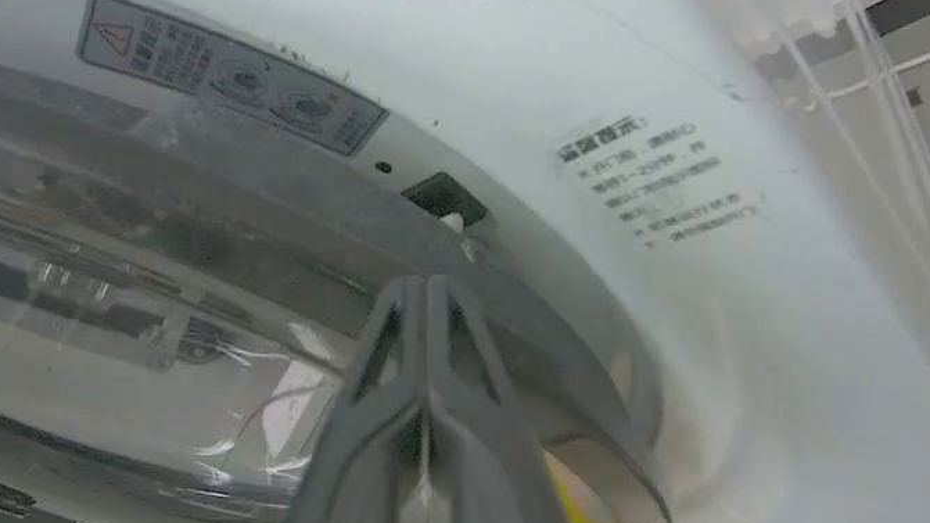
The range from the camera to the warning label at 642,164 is 15.5 cm.
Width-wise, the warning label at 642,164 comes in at 2.7 cm.
